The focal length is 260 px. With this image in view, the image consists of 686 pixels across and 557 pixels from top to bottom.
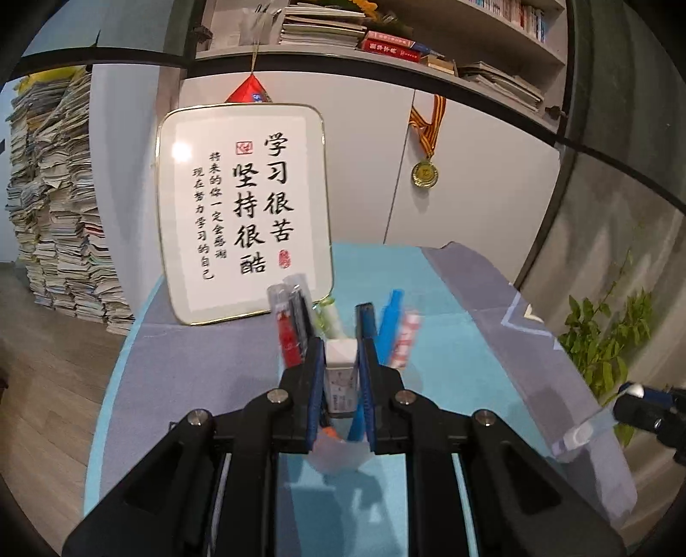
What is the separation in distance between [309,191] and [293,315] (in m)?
0.199

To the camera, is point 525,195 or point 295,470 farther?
point 525,195

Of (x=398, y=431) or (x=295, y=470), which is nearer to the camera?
(x=398, y=431)

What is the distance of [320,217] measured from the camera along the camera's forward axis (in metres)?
0.296

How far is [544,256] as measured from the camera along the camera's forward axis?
743mm

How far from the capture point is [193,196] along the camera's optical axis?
22.9cm

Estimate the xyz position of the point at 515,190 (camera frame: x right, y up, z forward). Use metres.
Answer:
(0.488, 0.255, 0.604)

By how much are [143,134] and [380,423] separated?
24.73 inches

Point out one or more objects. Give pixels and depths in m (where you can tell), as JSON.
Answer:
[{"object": "teal table mat", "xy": [450, 386], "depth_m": 0.239}, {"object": "pen cup", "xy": [338, 453]}, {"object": "framed calligraphy sign", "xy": [244, 222], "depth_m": 0.259}, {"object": "white eraser", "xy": [341, 377], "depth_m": 0.111}]

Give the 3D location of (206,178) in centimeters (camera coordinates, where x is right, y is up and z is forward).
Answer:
(-14.3, 10.5, 23.1)

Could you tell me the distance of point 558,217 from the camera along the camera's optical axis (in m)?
0.661

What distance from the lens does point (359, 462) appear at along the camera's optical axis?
16.1 cm

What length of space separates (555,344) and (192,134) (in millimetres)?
555

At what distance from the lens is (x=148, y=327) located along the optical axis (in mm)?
234

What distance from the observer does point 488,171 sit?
0.569 metres

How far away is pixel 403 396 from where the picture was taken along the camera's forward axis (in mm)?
78

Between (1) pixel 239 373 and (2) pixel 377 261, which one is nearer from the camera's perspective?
(1) pixel 239 373

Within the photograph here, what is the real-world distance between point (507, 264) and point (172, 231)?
900mm
